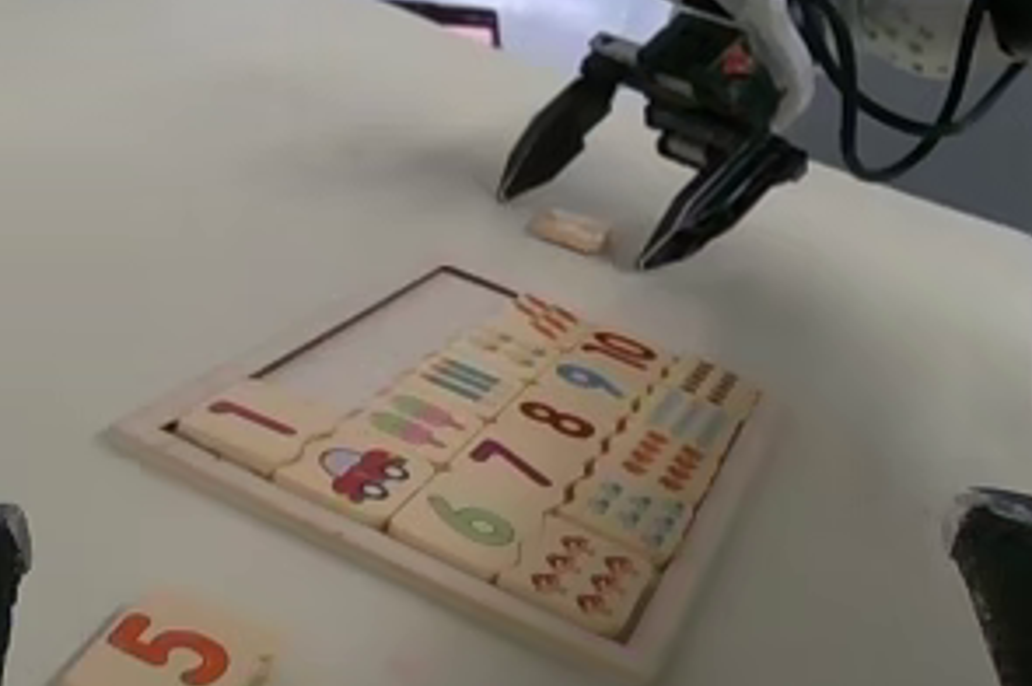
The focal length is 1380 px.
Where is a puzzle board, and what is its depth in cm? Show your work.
Pixel: (529, 463)
Opposite edges: (281, 343), (718, 547)
Size in the image = √((718 - 281)² + (547 - 343)²) = 482 px
Physical size ≈ 12.5 cm
Distance from the camera = focal length × physical size / size in the image = 1380 × 12.5 / 482 = 35.8 cm
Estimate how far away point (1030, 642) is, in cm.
9.0
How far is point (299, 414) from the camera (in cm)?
33.1
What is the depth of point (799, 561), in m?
0.338
